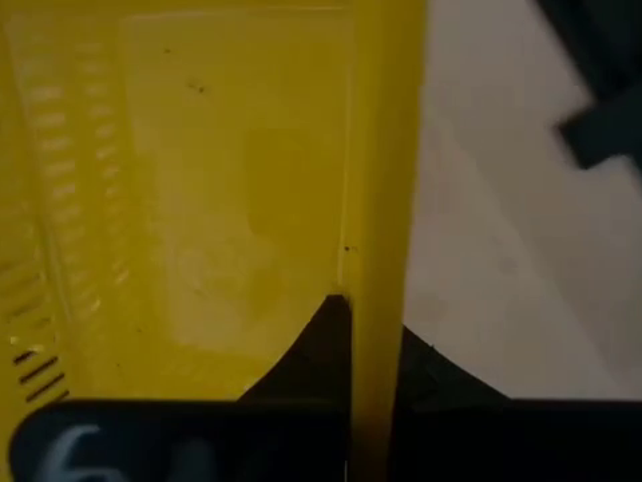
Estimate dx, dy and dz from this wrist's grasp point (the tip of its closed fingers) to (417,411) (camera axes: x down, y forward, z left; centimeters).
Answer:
(0.2, -5.2, -0.5)

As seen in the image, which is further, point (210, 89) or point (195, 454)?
point (210, 89)

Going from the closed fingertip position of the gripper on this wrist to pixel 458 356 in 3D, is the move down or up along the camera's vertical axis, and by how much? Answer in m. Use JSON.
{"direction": "down", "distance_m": 0.043}

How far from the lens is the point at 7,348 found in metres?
0.184

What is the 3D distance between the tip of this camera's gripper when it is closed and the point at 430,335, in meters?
0.141

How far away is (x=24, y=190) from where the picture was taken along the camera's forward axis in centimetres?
18.8

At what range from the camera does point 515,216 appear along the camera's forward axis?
0.221m

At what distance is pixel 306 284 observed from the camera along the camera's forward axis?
222 millimetres

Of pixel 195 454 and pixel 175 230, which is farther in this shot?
pixel 175 230

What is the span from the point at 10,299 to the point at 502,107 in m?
0.243

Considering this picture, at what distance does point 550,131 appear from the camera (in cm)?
21.2

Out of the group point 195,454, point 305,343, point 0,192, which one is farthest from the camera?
point 0,192

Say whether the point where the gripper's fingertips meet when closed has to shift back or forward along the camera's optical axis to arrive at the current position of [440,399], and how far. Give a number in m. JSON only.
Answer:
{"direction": "back", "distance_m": 0.051}

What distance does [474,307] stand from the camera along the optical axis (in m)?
0.232

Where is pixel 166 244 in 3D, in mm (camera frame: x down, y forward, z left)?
(2, 227, 81)

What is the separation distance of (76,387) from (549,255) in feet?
0.814

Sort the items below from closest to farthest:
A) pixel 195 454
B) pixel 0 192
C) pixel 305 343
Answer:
pixel 195 454, pixel 305 343, pixel 0 192

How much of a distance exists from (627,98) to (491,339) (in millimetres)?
134

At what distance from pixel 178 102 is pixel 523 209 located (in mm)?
179

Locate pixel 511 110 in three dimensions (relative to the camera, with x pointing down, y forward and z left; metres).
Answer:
(-0.064, 0.212, -0.093)

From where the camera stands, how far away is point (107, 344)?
0.738 feet

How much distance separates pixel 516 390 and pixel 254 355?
0.146 meters

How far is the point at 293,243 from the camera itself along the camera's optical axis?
0.219 meters

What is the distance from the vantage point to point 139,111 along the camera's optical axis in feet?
0.686

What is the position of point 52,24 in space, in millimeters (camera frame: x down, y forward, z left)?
(-96, 190, 120)

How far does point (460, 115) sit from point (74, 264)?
0.204 metres

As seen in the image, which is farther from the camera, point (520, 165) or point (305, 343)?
point (520, 165)
